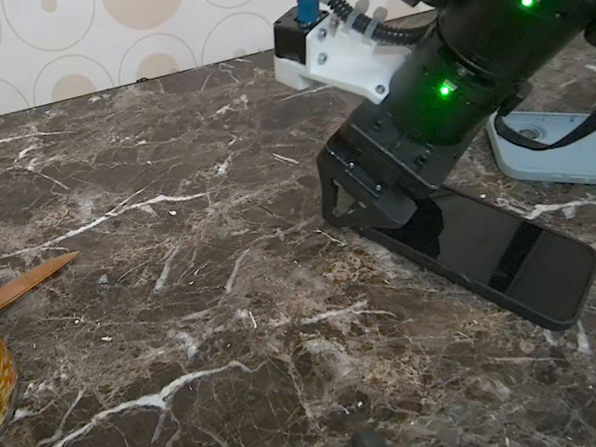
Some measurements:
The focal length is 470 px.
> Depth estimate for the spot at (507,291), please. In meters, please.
0.359
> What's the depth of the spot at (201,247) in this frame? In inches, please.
14.7
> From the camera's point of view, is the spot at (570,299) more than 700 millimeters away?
no
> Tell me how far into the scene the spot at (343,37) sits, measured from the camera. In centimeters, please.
30.7
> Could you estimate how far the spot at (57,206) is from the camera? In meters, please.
0.390
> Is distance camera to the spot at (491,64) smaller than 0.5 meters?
yes
